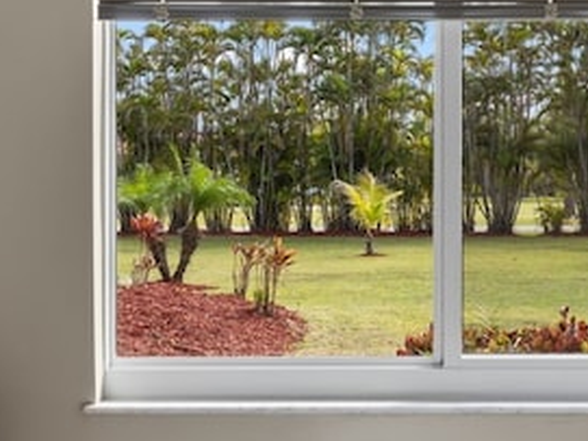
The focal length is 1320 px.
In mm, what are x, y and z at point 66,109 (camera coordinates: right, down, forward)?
(-585, -287, 3496)

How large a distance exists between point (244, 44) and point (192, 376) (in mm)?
905

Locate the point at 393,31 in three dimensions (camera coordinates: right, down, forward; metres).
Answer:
(0.27, -0.51, 3.52)

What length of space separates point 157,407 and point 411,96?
3.46 feet

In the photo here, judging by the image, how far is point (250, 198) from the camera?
3.61 metres

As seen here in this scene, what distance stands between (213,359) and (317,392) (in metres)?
0.30

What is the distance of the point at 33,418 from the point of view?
352 cm

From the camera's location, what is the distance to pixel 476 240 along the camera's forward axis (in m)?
3.53

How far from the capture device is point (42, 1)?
137 inches

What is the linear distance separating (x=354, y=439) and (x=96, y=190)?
93 cm

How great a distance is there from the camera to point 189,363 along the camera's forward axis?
3619mm

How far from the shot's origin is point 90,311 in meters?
3.50

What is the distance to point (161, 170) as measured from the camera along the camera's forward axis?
362cm

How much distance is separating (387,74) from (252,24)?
39 cm

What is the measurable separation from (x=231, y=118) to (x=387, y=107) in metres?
0.42

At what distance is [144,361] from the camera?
363 cm

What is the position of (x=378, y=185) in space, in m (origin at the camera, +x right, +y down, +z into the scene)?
(0.23, -0.09, 3.56)

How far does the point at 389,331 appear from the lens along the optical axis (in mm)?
3580
